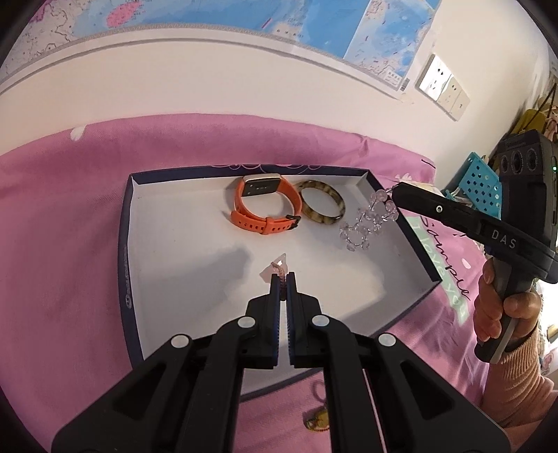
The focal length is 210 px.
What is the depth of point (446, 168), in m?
0.588
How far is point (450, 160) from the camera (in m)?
0.553
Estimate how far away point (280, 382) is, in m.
0.102
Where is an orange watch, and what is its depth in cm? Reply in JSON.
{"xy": [256, 184], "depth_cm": 21.0}
